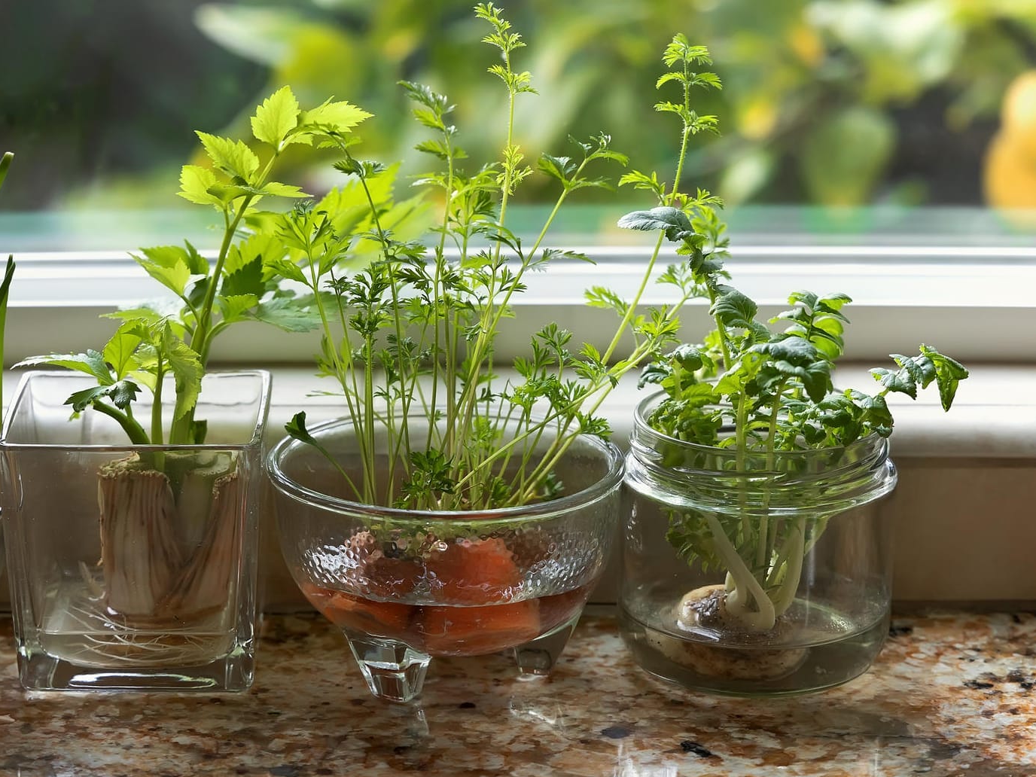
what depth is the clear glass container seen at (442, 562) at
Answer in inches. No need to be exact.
I'd say 24 inches.
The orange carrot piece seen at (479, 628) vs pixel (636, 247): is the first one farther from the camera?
no
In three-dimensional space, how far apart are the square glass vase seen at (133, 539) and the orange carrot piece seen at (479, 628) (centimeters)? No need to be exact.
Best guess: 12 centimeters.
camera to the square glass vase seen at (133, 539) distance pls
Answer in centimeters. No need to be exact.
Close to 63 centimeters.
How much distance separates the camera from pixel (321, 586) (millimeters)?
Looks like 631 millimeters.
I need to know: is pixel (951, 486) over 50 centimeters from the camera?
yes
